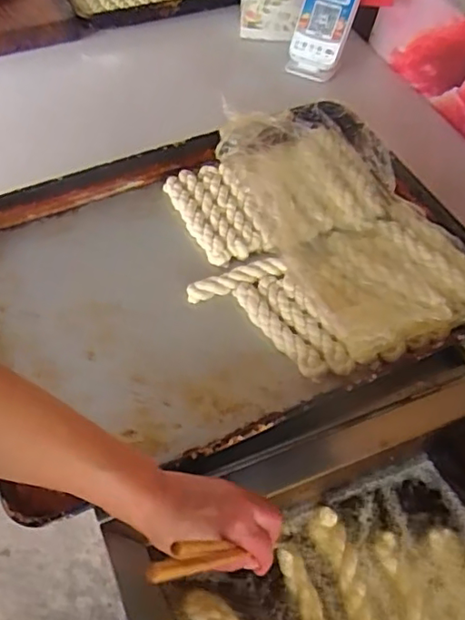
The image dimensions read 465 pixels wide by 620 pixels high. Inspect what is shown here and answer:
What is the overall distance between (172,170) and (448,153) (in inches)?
18.77

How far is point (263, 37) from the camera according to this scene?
1152 mm

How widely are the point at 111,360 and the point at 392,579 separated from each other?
0.393m

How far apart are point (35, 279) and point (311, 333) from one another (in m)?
0.341

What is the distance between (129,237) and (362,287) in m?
0.302

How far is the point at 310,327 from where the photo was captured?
67.1cm

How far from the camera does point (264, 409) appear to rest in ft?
2.048

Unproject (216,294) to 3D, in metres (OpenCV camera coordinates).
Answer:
(-0.020, -0.019, 0.697)

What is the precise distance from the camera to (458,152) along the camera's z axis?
98.1 centimetres

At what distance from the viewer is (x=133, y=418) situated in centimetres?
59.9

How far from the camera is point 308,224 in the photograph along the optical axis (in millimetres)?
755

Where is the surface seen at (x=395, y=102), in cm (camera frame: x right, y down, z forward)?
(29.2, -37.6, 108.3)

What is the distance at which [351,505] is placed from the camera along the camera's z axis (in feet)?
2.320

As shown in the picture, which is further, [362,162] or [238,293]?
[362,162]

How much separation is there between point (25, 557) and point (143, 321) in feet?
2.902

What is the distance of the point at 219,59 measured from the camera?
1.234 meters

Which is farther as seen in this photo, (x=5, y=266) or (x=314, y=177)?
(x=314, y=177)

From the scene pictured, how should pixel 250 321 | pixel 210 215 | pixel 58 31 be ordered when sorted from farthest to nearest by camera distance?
pixel 58 31 → pixel 210 215 → pixel 250 321

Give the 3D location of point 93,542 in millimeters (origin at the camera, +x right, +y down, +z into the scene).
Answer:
(-318, 530, 1286)

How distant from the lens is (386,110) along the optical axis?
3.541 feet

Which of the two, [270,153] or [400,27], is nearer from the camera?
[270,153]

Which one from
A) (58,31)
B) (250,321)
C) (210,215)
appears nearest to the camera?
(250,321)

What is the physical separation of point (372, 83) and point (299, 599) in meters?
0.881
